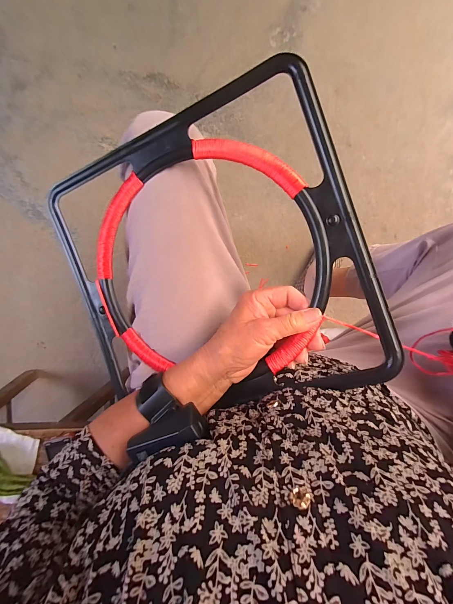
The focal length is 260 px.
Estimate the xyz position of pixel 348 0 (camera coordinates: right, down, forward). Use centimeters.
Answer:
(39.5, -97.8, 85.3)

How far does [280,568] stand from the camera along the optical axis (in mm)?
136

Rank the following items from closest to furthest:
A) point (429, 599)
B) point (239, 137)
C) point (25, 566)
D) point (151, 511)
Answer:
point (429, 599) < point (151, 511) < point (25, 566) < point (239, 137)

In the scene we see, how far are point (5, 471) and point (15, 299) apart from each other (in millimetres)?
571

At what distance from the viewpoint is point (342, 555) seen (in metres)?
0.142

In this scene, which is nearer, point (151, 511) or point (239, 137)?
point (151, 511)

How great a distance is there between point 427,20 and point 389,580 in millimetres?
1430

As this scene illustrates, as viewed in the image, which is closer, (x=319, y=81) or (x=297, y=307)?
(x=297, y=307)

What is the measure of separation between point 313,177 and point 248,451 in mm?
859

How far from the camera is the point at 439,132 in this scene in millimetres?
861

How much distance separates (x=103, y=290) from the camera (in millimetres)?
336

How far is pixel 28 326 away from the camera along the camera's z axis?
2.869ft

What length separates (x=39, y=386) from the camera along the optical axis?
2.805 feet

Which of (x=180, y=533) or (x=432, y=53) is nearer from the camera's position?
(x=180, y=533)

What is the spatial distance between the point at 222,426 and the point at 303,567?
0.110 metres

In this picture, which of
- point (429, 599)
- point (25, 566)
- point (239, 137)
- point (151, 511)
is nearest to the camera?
point (429, 599)

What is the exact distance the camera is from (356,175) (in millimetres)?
864

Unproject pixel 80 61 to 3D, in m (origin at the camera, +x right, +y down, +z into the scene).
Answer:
(-0.467, -0.767, 0.841)

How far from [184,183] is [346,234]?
185mm

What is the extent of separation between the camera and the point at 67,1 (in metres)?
0.857

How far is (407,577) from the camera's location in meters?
0.133

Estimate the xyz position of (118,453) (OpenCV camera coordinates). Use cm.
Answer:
(-10.6, 14.8, 25.8)
